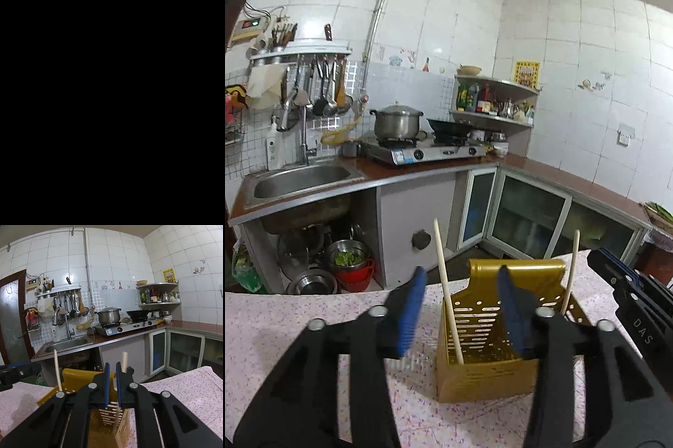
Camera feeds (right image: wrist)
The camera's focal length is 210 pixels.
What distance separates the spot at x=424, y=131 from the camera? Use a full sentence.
Along the camera's viewing axis, the spot at x=424, y=131 is 145.8 cm out.
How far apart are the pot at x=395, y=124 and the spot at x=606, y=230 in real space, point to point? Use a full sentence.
Measured point to point, the pot at x=395, y=124 and the spot at x=606, y=230 are 136.4 cm apart.
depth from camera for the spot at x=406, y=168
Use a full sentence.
The camera sees the spot at x=406, y=168 at a depth of 94.9 cm.
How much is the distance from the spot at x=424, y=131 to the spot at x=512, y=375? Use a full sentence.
From the spot at x=424, y=131 to the spot at x=512, y=375 it is 155.9 cm.
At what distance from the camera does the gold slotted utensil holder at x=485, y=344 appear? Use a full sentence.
In this image, the depth of the gold slotted utensil holder at x=485, y=344 is roughly 25.0 cm.
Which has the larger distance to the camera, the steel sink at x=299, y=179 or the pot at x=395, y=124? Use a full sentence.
Of the steel sink at x=299, y=179 and the pot at x=395, y=124, the more remote from the camera is the pot.
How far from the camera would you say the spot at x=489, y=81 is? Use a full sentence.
From the viewpoint of this photo, the spot at x=489, y=81 is 143.6 cm away.
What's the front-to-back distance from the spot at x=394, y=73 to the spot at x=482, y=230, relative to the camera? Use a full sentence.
Depth-wise, the spot at x=482, y=230 exceeds the spot at x=394, y=73 by 52.9 cm.
